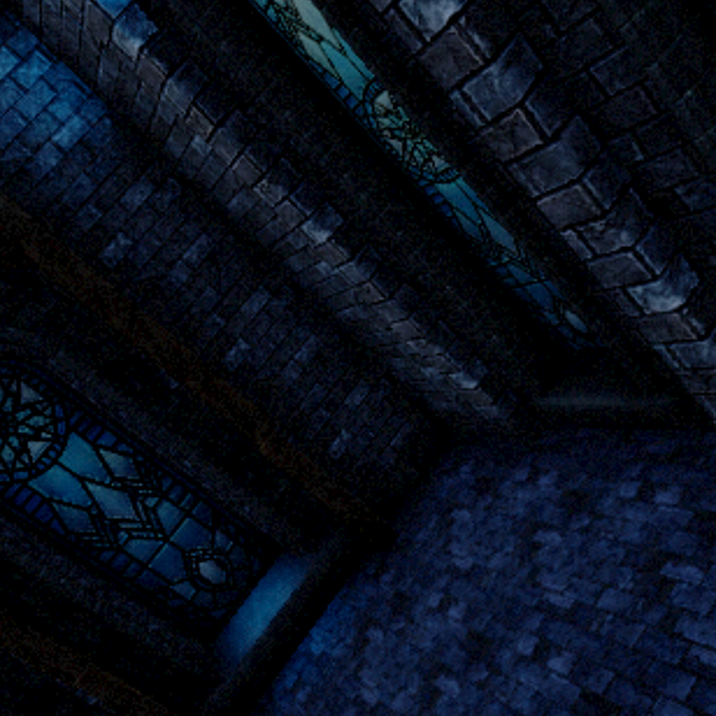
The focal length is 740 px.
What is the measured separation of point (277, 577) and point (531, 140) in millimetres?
5739

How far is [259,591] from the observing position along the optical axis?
27.0 feet

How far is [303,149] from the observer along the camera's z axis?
20.9 feet

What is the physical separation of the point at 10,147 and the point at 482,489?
17.9 ft

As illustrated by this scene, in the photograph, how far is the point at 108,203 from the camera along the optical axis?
7.73m

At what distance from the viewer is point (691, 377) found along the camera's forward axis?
467cm

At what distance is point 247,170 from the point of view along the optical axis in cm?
668

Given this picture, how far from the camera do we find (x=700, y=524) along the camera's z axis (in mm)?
4900

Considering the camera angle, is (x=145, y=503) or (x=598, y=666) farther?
(x=145, y=503)

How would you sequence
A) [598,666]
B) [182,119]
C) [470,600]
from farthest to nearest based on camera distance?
1. [182,119]
2. [470,600]
3. [598,666]

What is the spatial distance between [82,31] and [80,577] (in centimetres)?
482

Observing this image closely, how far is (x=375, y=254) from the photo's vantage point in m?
6.85

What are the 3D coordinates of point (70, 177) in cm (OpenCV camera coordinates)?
(-267, -161, 762)

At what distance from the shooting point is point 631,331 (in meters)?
5.24

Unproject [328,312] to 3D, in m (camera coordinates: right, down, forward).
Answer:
(-0.29, -0.43, 8.39)

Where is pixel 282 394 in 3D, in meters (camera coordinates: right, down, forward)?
(-0.80, 0.44, 8.22)

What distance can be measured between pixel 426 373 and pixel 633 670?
4.08m

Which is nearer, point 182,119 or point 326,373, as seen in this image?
point 182,119

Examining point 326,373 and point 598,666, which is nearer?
point 598,666

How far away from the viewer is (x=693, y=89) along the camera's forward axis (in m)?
3.45

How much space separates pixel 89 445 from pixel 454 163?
4.94 m

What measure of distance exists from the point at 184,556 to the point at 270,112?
15.2 feet

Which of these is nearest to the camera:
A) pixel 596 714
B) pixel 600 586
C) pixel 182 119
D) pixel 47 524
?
pixel 596 714
